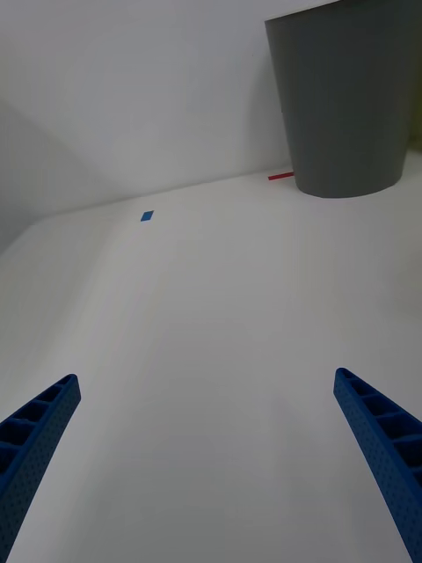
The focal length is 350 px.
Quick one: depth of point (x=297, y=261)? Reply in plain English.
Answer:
Somewhere near 38.9 cm.
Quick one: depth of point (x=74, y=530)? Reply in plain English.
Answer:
Somewhere near 21.4 cm.
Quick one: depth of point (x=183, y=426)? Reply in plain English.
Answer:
Somewhere near 25.5 cm.
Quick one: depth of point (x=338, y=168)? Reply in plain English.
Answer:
Somewhere near 46.3 cm.
